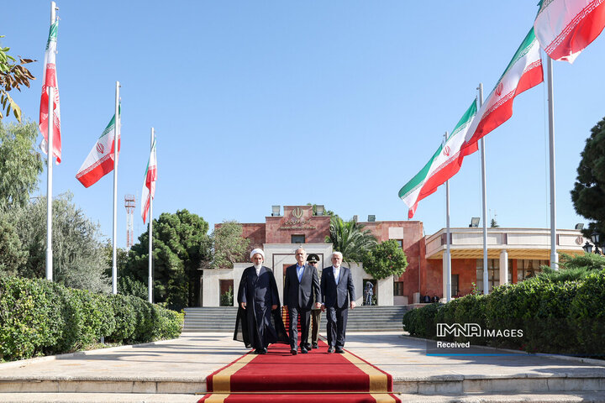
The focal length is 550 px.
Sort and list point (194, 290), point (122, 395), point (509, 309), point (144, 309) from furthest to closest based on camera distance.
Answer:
point (194, 290) → point (144, 309) → point (509, 309) → point (122, 395)

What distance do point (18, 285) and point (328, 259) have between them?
88.2 feet

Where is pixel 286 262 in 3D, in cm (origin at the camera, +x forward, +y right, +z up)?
(3600, -107, -396)

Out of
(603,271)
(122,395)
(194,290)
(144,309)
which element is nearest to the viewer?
(122,395)

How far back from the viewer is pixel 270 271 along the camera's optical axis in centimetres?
1040

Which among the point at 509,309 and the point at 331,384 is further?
the point at 509,309

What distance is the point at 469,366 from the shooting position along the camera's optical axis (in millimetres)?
8281

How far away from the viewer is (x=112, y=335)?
14.2 meters

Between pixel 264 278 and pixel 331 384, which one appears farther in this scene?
pixel 264 278

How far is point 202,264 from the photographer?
3762 centimetres

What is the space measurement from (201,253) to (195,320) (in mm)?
8675

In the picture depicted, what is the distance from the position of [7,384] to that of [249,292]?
4.30 metres

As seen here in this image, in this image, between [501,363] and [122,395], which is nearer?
[122,395]

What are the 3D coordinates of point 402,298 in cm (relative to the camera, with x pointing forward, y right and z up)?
(4247, 764, -745)

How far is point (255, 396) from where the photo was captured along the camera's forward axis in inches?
257

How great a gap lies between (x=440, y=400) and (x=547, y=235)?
32373 mm

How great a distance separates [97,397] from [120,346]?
7.52 meters

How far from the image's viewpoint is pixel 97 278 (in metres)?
27.2

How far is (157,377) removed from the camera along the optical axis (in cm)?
689

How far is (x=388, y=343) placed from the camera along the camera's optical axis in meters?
16.8

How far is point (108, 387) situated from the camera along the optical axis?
6859mm

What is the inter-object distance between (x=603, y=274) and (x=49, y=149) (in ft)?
39.5

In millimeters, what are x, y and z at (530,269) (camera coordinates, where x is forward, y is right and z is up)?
(41844, 17256, -5180)
